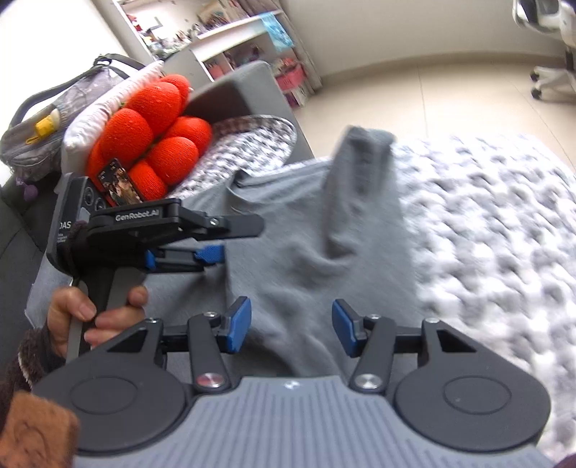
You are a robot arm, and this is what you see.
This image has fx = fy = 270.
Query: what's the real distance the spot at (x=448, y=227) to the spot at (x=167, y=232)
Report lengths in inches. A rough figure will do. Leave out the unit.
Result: 8
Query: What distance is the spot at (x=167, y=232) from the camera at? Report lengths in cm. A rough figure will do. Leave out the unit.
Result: 16
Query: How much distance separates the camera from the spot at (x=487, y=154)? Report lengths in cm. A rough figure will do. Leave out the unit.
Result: 21
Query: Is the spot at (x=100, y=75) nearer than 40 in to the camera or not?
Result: Yes.
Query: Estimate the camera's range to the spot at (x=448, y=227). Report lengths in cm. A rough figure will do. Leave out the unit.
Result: 18
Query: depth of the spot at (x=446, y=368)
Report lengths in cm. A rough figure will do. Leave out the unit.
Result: 6
